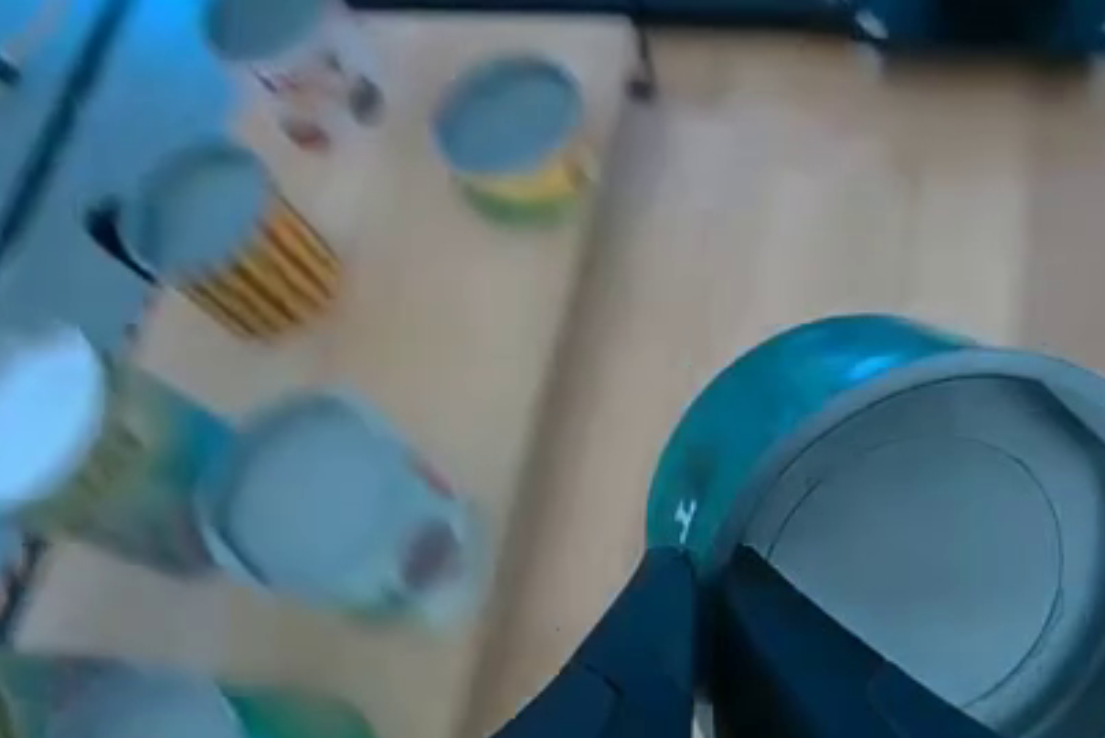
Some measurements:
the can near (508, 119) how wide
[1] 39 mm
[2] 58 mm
[2] 58 mm
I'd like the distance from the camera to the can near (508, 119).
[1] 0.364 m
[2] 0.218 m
[1] 0.364 m
